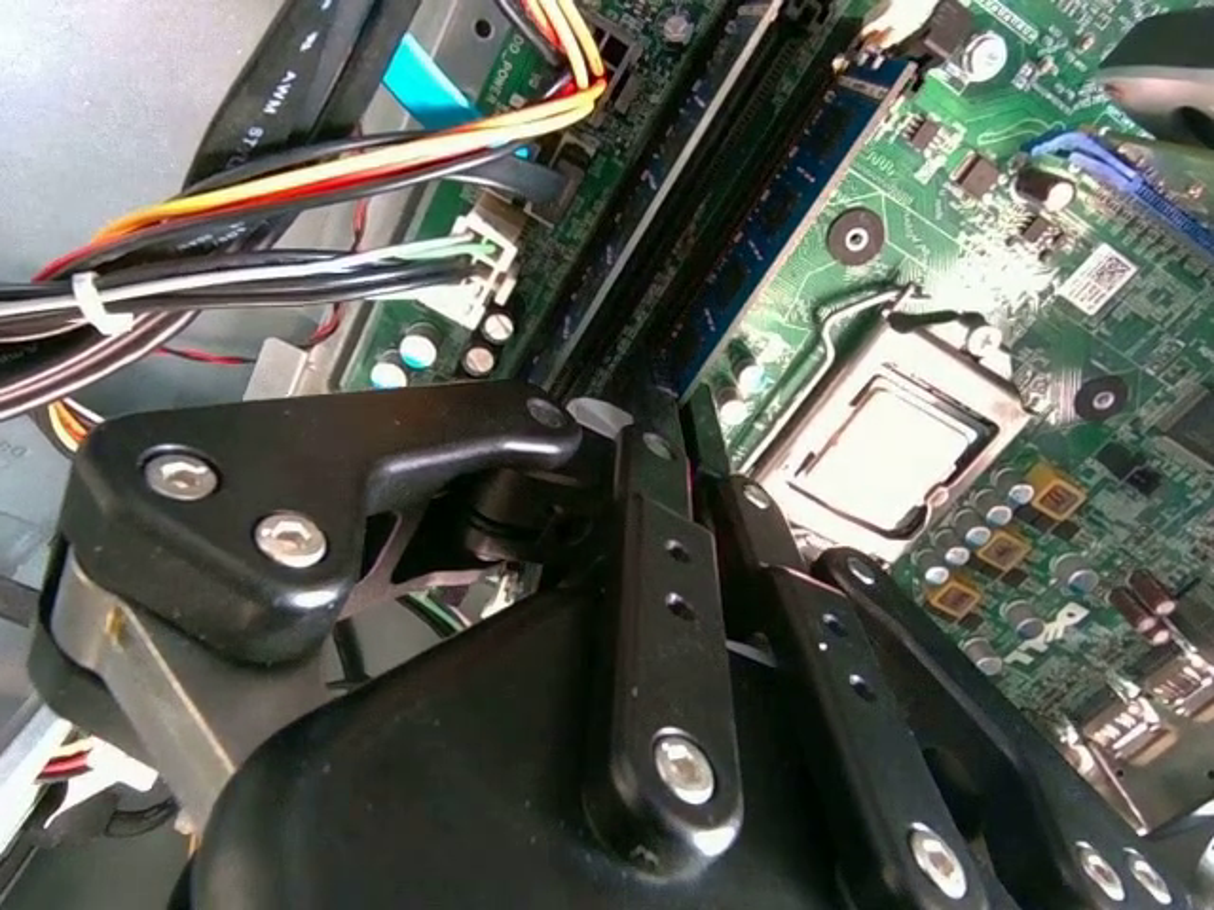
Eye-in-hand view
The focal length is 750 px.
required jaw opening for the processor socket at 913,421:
2.2 inches
